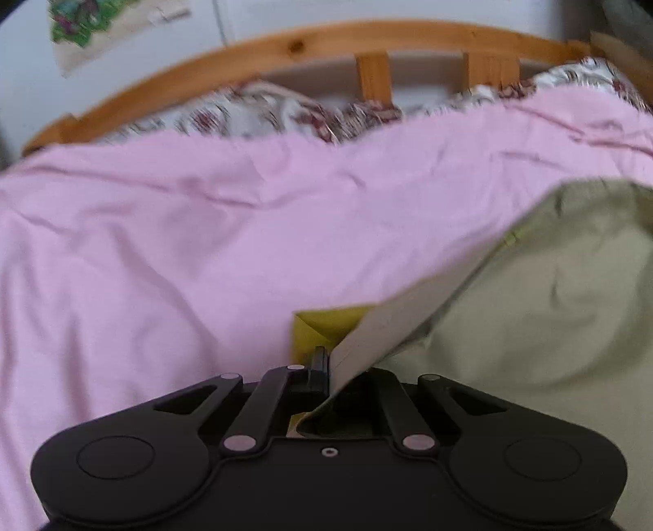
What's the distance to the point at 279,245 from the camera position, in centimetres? Approximately 23.9 centimetres
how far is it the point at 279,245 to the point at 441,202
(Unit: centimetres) Approximately 14.2 centimetres
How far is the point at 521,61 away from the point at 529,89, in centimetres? Approximately 10.3 centimetres
